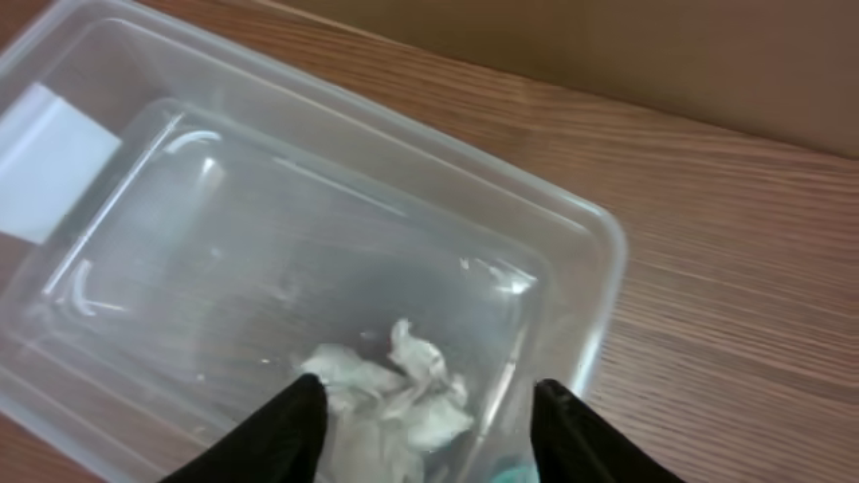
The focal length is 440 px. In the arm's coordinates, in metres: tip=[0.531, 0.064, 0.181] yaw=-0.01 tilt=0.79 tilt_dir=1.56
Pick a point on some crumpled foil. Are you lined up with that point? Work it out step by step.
Crumpled foil: at (391, 383)
Spot straight below the gripper: (428, 393)
Error right in the image ~ -0.022 m
Error up in the image ~ 0.007 m
Image right, in the arm's axes = (cos(yaw), sin(yaw)) = (cos(-0.01), sin(-0.01)) = (1.000, -0.010)
Image up, in the arm's axes = (-sin(yaw), cos(yaw)) = (0.010, 1.000)
Move = error right * image right + error up * image up = -0.022 * (1.000, -0.010) + 0.007 * (0.010, 1.000) = (-0.022, 0.007) m
New position = tip + move = (0.531, 0.064) + (-0.022, 0.007) = (0.509, 0.071) m
Distance to move = sqrt((-0.022)**2 + 0.007**2) = 0.023 m
Lined up (within 0.02 m)? 0.023 >= 0.02, so no
